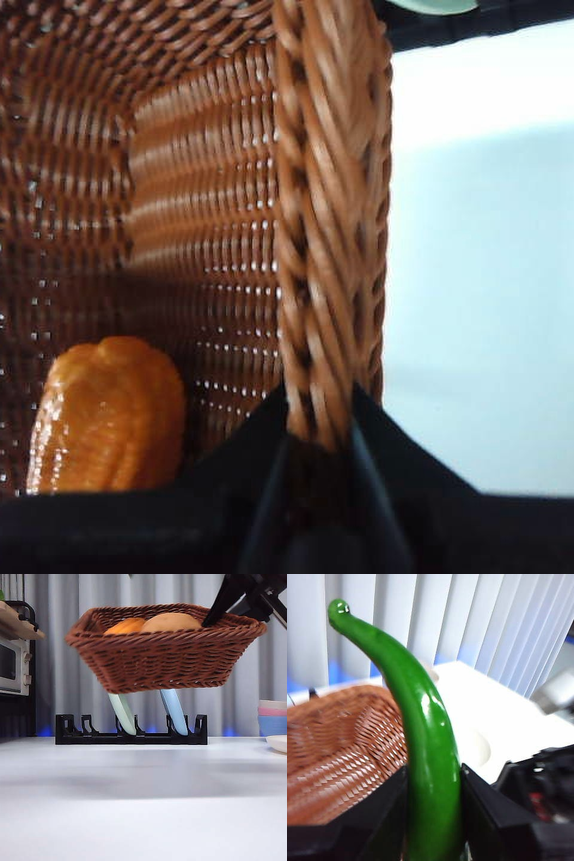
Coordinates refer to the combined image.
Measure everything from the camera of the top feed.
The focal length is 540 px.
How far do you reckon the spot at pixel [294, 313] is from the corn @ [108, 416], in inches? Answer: 4.4
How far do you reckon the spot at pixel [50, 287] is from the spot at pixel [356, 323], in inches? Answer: 6.7
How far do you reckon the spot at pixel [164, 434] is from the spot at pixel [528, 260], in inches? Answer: 10.0
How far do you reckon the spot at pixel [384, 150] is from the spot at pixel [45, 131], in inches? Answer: 6.7
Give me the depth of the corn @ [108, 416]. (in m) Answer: 0.189
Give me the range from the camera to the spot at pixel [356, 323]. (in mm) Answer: 117
